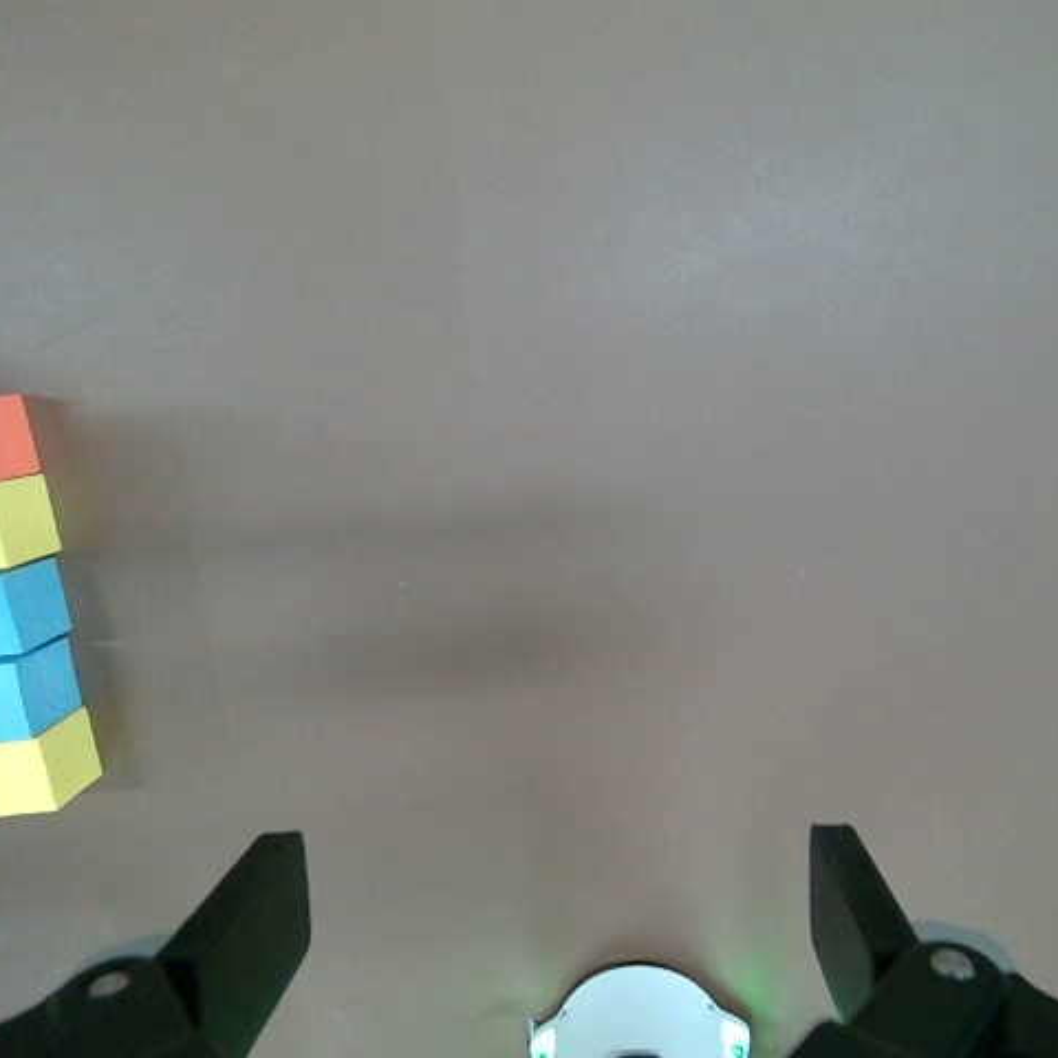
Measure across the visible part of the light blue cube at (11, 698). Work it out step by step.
Real size ≈ 6.1 cm
Endpoints: (2, 661), (21, 740)
Apparent size = sqrt((21 - 2)^2 + (740 - 661)^2) = 81 px
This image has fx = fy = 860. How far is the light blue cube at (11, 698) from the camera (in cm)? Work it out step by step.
Depth = focal length * real size / apparent size = 860 * 6.1 / 81 = 64.8 cm
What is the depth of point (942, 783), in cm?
68.6
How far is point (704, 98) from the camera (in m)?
0.583
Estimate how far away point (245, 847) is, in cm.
71.3
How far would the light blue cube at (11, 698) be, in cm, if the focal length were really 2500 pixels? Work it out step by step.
Depth = focal length * real size / apparent size = 2500 * 6.1 / 81 = 188.3 cm
